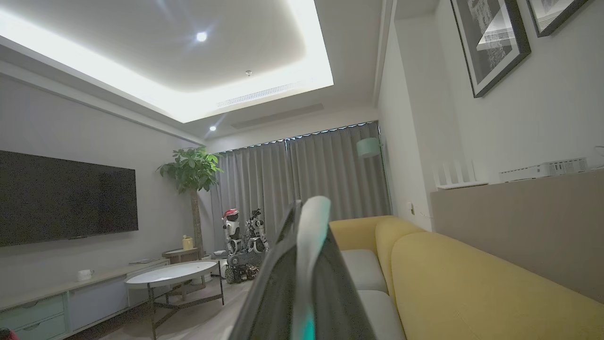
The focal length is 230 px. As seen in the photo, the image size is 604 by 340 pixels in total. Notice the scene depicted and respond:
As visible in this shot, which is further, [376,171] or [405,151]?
[376,171]

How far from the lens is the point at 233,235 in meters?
3.70

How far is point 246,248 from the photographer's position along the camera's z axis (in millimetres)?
3540

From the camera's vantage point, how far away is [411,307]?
77.5cm

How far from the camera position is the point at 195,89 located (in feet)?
9.50

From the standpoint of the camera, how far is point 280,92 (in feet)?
9.80

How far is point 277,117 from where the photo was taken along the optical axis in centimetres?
377.7

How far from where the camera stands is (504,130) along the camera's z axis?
106.8cm

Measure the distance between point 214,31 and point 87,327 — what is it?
2.71 meters

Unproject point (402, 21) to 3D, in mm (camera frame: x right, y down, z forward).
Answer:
(742, -1237, 1677)

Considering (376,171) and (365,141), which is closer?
(365,141)

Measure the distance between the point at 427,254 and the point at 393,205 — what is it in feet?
7.97

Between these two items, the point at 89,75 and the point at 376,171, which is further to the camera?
the point at 376,171

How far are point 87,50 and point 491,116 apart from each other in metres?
3.23

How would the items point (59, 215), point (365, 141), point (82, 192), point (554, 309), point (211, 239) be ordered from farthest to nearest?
point (211, 239)
point (365, 141)
point (82, 192)
point (59, 215)
point (554, 309)

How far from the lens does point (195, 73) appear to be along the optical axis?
259.9 cm

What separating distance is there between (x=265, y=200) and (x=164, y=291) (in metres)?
1.91

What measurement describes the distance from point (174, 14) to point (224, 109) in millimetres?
1409

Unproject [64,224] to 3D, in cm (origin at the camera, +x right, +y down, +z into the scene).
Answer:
(-209.2, 31.3, 196.6)

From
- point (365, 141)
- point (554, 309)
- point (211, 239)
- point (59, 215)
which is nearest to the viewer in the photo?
point (554, 309)

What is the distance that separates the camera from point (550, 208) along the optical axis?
0.52 meters

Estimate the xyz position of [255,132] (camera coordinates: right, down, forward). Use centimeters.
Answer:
(-81.3, -99.5, 408.5)

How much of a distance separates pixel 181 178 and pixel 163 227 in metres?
0.70
